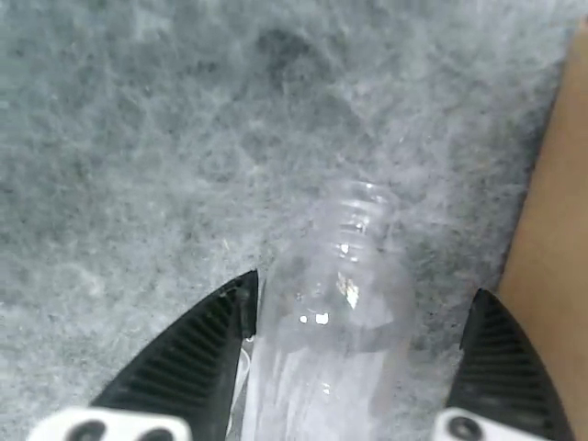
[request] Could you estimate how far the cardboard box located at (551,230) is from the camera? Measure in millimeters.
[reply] 108mm
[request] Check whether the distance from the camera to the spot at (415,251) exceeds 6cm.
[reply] Yep
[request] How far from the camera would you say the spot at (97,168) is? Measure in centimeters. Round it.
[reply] 11cm
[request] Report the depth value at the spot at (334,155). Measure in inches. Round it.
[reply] 5in
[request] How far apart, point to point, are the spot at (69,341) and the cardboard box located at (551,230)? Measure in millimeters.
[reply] 149mm
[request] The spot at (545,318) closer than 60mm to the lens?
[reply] Nope
